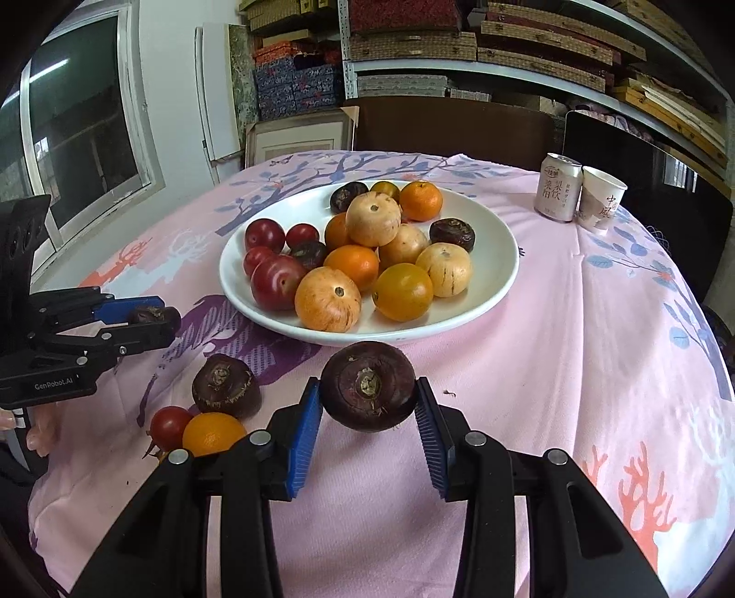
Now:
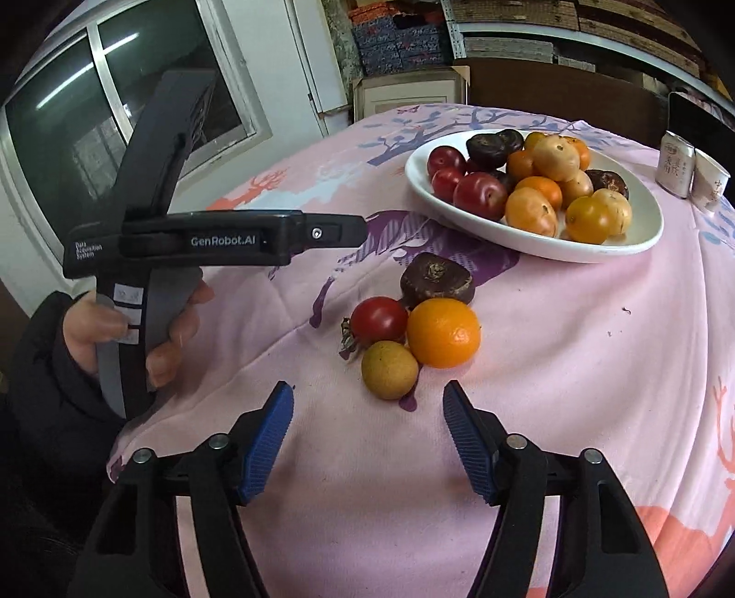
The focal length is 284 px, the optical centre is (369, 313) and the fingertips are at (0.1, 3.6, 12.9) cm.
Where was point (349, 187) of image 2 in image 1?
[192, 264]
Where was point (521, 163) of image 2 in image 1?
[337, 230]
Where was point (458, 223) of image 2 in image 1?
[252, 316]
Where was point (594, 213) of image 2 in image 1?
[409, 282]
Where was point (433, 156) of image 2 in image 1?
[248, 233]
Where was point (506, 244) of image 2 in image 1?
[295, 337]
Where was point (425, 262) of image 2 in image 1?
[212, 368]
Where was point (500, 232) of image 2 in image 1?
[280, 329]
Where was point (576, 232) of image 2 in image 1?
[385, 310]
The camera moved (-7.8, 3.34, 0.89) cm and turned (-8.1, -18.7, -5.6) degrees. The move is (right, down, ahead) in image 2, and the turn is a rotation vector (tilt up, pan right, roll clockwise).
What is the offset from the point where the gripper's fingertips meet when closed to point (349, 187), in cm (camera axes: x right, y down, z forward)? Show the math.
Match in image 1: (192, 264)
Lens distortion: too large to triangulate
Depth: about 31.1 cm
Right of the camera: about -2.4 cm
Down from the camera: about -14.8 cm
From the fingertips = (right, down, depth) - fingertips = (-2.4, -14.8, 31.1) - (0.1, 3.6, 12.9) = (-2.5, -18.4, 18.2) cm
Between the fingers? no
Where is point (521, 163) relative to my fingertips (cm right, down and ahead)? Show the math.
Match in image 1: (337, 230)
Lens distortion: too large to triangulate
Depth: about 19.2 cm
Right of the camera: about 13.0 cm
Down from the camera: about -12.8 cm
From the fingertips = (right, down, depth) - fingertips = (13.0, -12.8, 19.2) - (0.1, 3.6, 12.9) = (12.9, -16.4, 6.3) cm
Between the fingers? no
